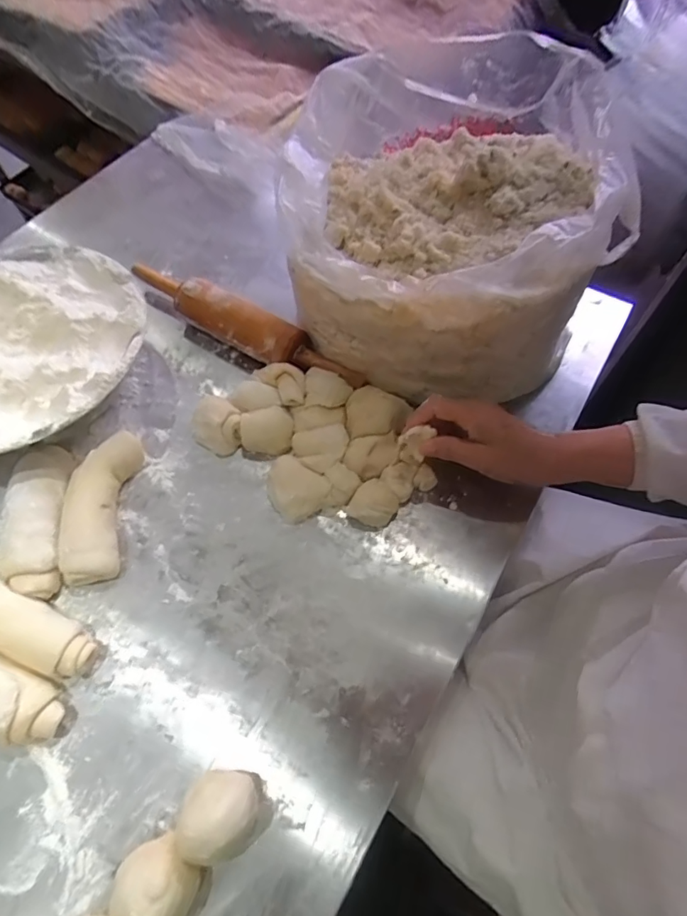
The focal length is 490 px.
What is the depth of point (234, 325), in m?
0.561
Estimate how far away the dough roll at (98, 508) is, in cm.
48.4
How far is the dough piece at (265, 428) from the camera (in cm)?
52.9
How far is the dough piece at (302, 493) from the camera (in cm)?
49.7
